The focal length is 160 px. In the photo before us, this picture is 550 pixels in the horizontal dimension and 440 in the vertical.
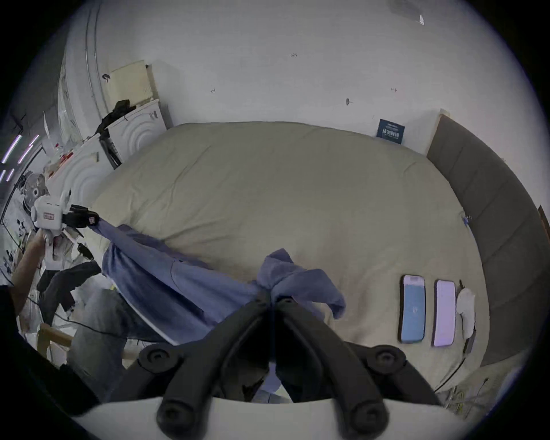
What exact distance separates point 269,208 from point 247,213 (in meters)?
0.060

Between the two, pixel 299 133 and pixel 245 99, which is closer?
pixel 299 133

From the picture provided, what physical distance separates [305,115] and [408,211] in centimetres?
87.1

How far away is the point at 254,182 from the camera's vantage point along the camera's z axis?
50.0 centimetres

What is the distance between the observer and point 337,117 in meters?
0.853

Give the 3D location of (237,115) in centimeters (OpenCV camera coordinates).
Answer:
(-28.3, -80.2, 105.3)

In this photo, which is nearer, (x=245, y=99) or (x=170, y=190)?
(x=170, y=190)

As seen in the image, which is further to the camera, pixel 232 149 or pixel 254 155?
pixel 232 149

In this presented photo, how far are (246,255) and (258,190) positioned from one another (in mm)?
214

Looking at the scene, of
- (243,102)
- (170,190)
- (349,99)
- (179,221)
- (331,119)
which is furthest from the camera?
(243,102)

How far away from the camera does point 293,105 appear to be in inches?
34.95

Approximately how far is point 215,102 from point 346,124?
0.990m

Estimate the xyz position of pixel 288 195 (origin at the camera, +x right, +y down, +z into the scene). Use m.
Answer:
(0.038, -0.069, 0.453)

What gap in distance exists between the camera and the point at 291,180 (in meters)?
0.498

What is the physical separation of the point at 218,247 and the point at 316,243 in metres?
0.220

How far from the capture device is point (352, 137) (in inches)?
30.26

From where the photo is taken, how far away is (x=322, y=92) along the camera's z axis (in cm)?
76.5

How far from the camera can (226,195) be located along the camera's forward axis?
46.7cm

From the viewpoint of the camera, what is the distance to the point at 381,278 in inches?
11.22

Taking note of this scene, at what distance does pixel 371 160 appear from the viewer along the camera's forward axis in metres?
0.581

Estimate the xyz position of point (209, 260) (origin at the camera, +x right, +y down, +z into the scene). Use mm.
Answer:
(-145, 89, 336)

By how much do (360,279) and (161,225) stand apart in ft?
1.749

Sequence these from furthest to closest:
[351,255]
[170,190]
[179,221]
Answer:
[170,190], [179,221], [351,255]
